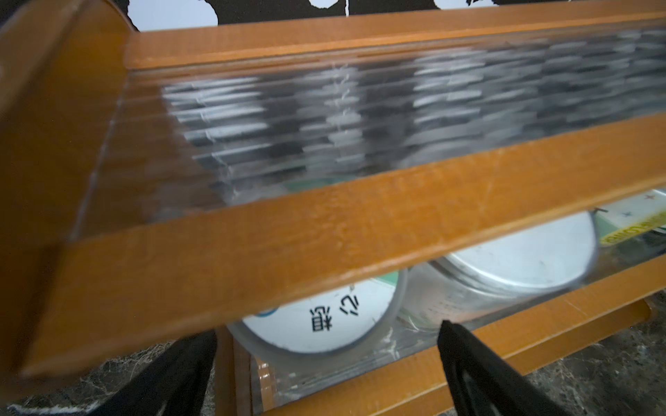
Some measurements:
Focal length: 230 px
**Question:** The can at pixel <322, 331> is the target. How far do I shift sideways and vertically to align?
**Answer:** left 0.1 inches / up 0.5 inches

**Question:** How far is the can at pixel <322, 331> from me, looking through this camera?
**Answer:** 3.3 inches

